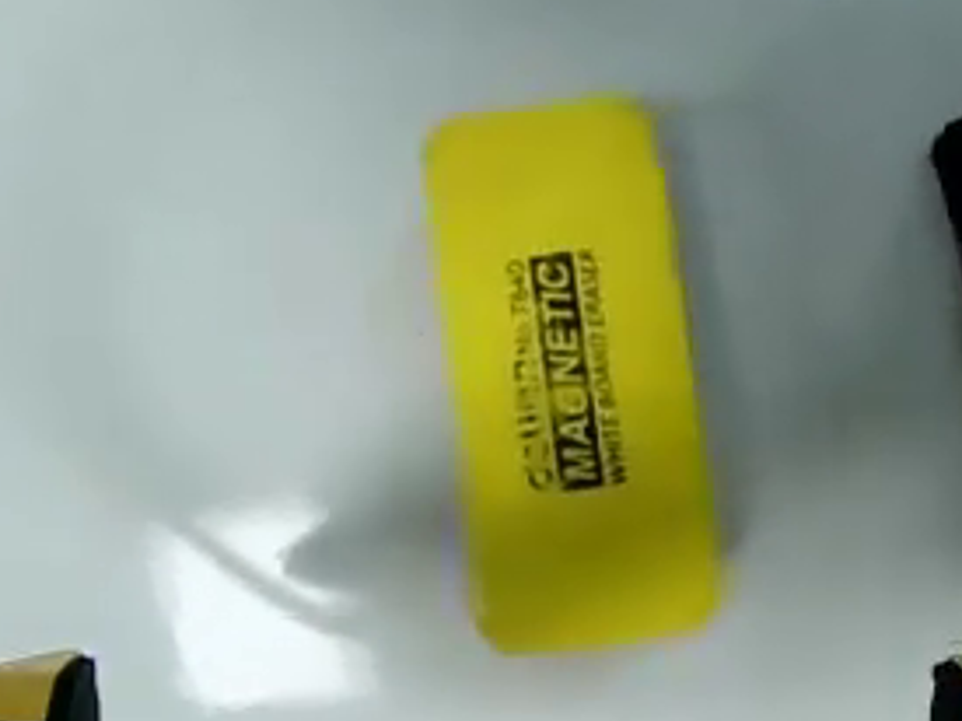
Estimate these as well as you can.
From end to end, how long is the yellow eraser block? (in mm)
110 mm

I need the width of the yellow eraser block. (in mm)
47 mm

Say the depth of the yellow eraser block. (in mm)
139 mm

